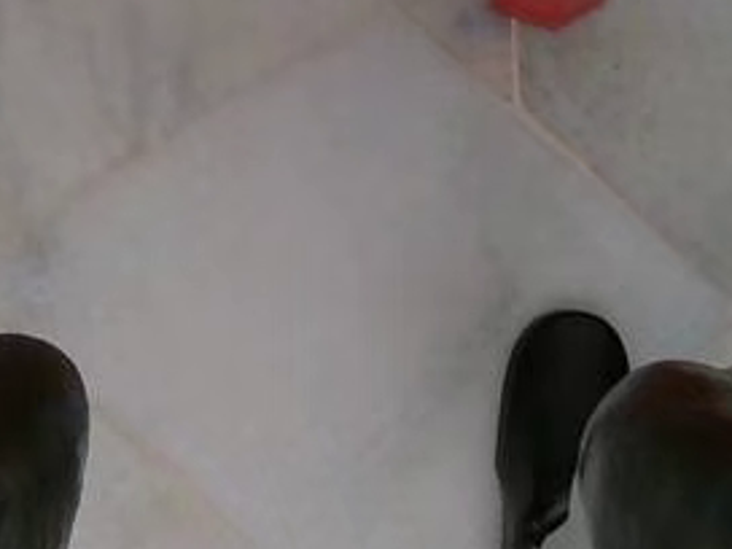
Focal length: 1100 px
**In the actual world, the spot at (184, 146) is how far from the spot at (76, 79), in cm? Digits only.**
7.6

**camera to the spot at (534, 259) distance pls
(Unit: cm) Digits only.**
64.2

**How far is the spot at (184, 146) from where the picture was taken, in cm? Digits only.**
64.4

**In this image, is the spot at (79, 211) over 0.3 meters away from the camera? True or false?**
true

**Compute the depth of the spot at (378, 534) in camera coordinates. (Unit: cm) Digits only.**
63.9

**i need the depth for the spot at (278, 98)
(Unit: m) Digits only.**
0.643

